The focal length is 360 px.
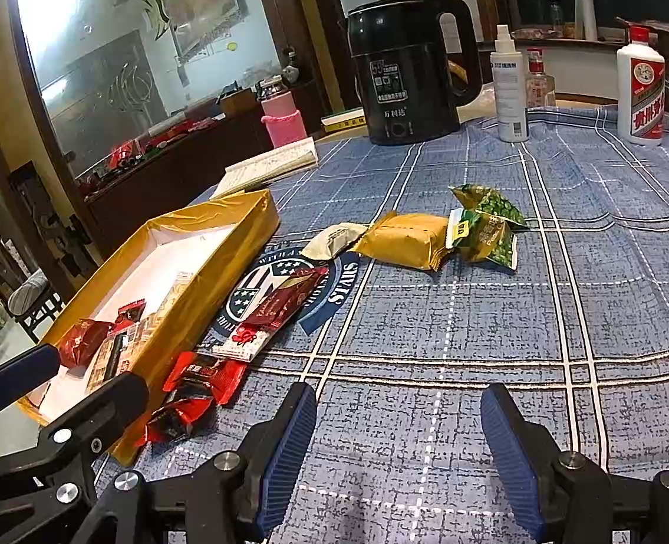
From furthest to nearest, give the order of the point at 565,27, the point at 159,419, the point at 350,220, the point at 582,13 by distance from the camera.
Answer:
the point at 565,27
the point at 582,13
the point at 350,220
the point at 159,419

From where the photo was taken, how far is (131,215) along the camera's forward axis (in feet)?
4.175

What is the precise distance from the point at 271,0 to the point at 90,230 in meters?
1.372

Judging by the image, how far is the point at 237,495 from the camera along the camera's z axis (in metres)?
0.068

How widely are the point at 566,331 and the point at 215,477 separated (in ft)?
0.649

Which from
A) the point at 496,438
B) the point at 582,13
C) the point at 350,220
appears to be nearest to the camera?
the point at 496,438

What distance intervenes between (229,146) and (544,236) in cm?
145.8

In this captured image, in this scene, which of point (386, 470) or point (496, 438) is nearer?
point (496, 438)

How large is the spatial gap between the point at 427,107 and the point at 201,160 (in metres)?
1.162

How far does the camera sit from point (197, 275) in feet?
0.928

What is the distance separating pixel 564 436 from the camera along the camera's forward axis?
132 millimetres

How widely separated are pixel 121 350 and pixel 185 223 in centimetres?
23.8

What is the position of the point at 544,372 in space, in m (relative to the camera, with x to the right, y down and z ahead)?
(0.112, 0.054, 0.166)

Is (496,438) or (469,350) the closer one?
(496,438)

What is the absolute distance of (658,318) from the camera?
0.512ft

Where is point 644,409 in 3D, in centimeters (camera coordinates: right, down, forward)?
(15.3, 6.8, 12.2)

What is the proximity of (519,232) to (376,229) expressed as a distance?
0.392ft

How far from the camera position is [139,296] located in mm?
387

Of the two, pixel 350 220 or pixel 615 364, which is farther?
pixel 350 220

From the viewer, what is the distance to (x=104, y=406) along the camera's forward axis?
103 mm

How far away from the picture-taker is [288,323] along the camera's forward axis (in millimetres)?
266

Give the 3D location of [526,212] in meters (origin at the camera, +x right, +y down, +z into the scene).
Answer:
(0.171, -0.056, 0.292)

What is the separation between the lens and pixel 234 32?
1442mm
